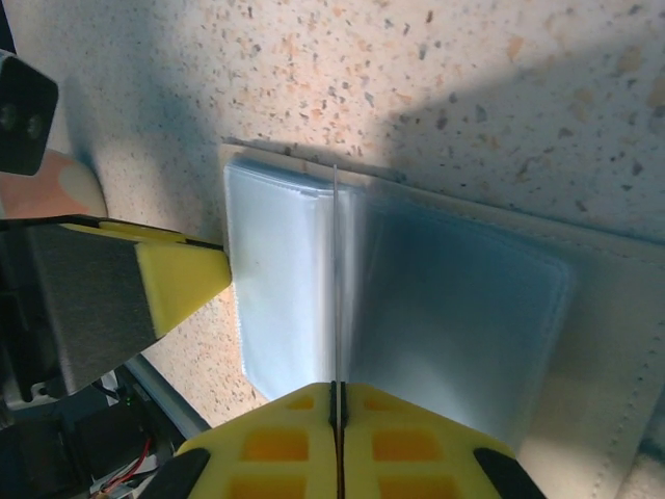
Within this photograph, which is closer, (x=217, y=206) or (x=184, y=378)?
(x=217, y=206)

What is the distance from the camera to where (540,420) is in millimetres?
94

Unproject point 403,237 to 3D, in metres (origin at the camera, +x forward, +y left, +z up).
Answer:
(0.108, -0.018, 0.004)

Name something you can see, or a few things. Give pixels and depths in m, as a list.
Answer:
- thin dark credit card (336,270): 0.124 m
- sleeves (281,270): 0.141 m

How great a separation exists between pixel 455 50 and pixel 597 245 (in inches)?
1.97

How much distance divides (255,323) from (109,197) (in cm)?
25.2

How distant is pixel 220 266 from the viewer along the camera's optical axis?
0.564 feet

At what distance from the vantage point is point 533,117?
3.13 inches

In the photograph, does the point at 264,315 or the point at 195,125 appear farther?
the point at 195,125

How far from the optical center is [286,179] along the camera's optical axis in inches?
5.27

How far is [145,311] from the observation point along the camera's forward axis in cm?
14.7

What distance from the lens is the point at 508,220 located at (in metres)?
0.088

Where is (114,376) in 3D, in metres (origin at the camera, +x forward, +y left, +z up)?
(0.485, 0.264, -0.148)

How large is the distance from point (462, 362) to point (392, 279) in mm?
28

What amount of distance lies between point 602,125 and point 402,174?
0.046m

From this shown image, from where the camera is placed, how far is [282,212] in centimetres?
13.2

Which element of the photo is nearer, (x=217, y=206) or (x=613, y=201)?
(x=613, y=201)

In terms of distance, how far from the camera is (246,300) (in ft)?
0.545
